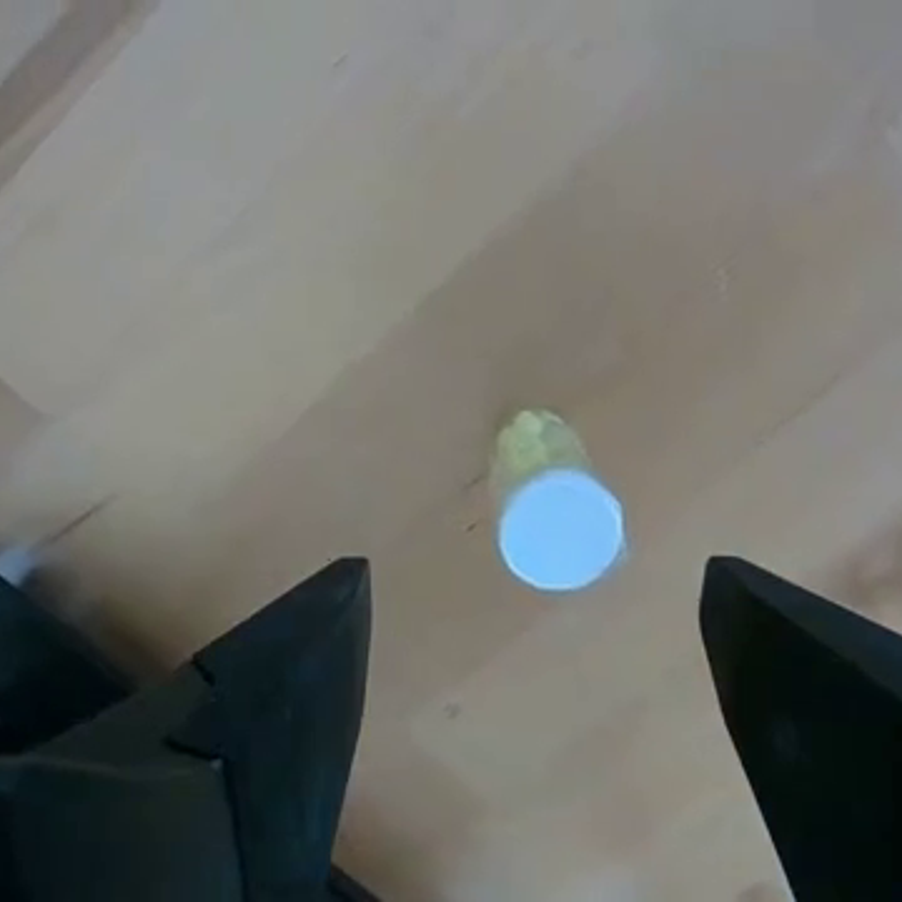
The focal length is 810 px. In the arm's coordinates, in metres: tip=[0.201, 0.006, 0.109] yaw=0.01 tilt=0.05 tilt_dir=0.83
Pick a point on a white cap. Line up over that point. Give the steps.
White cap: at (559, 537)
Spot straight below the gripper: (480, 389)
Offset right in the picture: about 0.014 m
Offset up in the picture: about -0.020 m
Picture right, in the arm's axes = (cos(yaw), sin(yaw)) = (cos(0.01), sin(0.01)) = (1.000, 0.010)
Picture up, in the arm's axes = (-sin(yaw), cos(yaw)) = (-0.010, 1.000)
Move = offset right * picture right + offset up * picture up = 0.014 * (1.000, 0.010) + (-0.020) * (-0.010, 1.000) = (0.014, -0.020) m
Target = tip + move = (0.201, 0.006) + (0.014, -0.020) = (0.215, -0.014) m
Length of the move = sqrt(0.014^2 + (-0.020)^2) = 0.024 m
Already lined up (within 0.02 m)? 0.024 >= 0.02, so no
